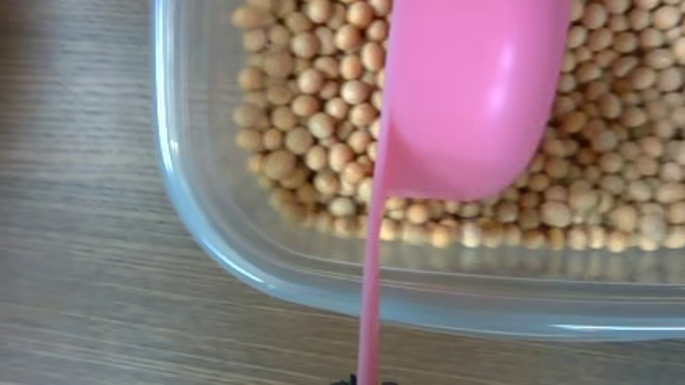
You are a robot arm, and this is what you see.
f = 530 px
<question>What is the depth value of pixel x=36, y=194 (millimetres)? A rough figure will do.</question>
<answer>205 mm</answer>
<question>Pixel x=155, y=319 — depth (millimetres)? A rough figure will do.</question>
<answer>203 mm</answer>
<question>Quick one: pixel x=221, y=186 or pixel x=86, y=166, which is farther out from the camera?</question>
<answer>pixel x=86, y=166</answer>
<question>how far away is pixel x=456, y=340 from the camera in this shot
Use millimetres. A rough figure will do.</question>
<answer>187 mm</answer>
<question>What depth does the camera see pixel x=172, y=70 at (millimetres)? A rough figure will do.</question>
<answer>117 mm</answer>
